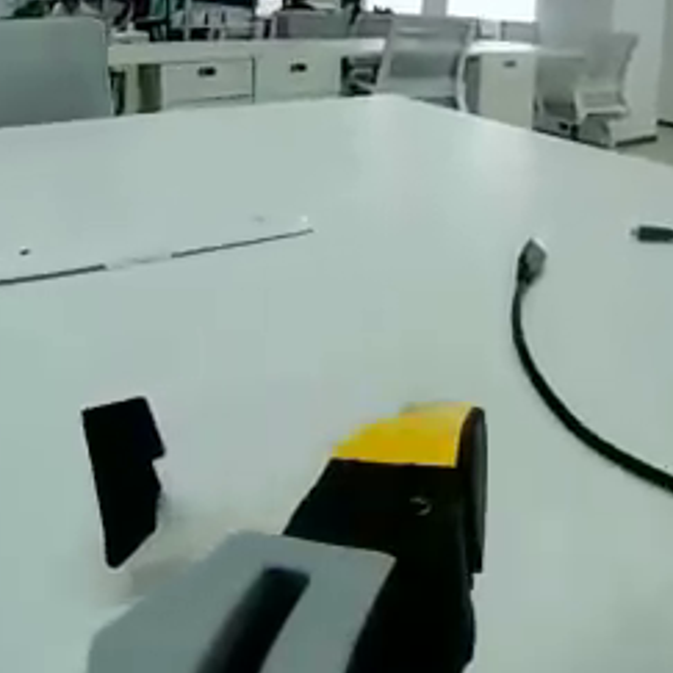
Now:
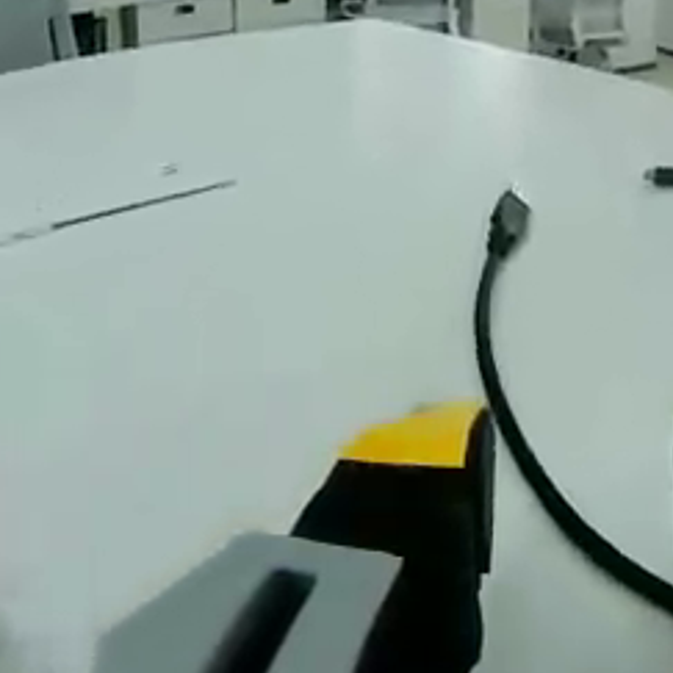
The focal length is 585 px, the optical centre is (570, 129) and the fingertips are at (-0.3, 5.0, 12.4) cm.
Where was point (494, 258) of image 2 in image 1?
[522, 287]
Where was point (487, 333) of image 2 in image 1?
[523, 340]
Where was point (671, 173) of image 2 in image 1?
[652, 230]
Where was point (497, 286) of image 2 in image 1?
[524, 308]
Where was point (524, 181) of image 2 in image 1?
[542, 233]
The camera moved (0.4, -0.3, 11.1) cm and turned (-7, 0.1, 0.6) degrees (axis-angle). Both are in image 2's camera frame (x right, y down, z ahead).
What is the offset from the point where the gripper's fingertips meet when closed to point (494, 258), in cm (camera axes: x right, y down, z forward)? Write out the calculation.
Same point in image 1: (522, 287)
Lens distortion: small
Without the rotation = (522, 287) rotated by (7, -0.1, -0.6) degrees = (523, 213)
Parallax in y = 213 - 258 = -45 px
Pixels from centre = 213 - 129 = 84 px
Depth = (focal length · move down - pixels from centre · move ahead) / parallax = (585 · (-0.3) - 84 · 11.1) / (-45) = (-175.5 - 932.4) / (-45) = -1107.9 / (-45) = 24.6 cm
Right of the camera ≈ -3.3 cm
Down from the camera ≈ 5.6 cm
Offset = (right, down, depth) - fingertips = (-3.3, 5.6, 24.6) - (-0.3, 5.0, 12.4) = (-3.0, 0.6, 12.2) cm
Between the fingers? no
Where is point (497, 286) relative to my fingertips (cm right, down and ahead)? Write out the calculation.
Same point in image 1: (524, 308)
Lens distortion: small
Without the rotation = (524, 308) rotated by (7, -0.1, -0.6) degrees = (526, 233)
Parallax in y = 233 - 286 = -53 px
Pixels from centre = 233 - 129 = 104 px
Depth = (focal length · move down - pixels from centre · move ahead) / parallax = (585 · (-0.3) - 104 · 11.1) / (-53) = (-175.5 - 1154.4) / (-53) = -1329.9 / (-53) = 25.1 cm
Right of the camera ≈ -3.2 cm
Down from the camera ≈ 6.9 cm
Offset = (right, down, depth) - fingertips = (-3.2, 6.9, 25.1) - (-0.3, 5.0, 12.4) = (-2.9, 1.9, 12.7) cm
Between the fingers? no
